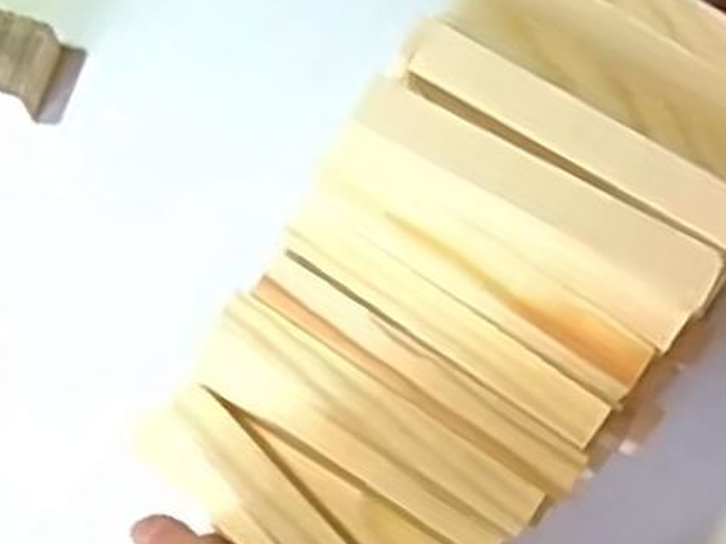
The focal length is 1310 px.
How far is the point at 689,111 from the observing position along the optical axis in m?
0.512

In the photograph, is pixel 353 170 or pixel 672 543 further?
pixel 672 543

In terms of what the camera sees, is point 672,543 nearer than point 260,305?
No

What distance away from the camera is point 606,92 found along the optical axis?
1.676 feet

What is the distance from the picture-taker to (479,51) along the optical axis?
1.636 feet

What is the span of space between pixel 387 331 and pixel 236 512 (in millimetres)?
103

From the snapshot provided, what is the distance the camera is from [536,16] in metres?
0.521

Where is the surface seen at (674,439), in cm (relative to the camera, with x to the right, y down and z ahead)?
(13.9, 7.6, 60.4)

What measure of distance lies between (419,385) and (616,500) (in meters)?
0.144

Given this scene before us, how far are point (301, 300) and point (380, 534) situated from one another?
0.351ft

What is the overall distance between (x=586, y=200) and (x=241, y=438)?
0.544ft

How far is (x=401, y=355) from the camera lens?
50.3 centimetres

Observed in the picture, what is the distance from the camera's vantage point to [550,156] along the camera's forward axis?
484mm

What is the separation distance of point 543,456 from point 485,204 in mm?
96

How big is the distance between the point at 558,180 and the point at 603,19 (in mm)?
77

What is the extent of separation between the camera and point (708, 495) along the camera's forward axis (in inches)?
23.55

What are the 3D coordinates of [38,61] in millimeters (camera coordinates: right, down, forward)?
(-152, -99, 610)

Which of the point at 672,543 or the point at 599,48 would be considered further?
the point at 672,543

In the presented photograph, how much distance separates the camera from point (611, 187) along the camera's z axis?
1.579ft

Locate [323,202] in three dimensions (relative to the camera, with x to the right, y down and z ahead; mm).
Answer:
(-16, -27, 508)

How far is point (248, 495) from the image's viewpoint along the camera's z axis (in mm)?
527
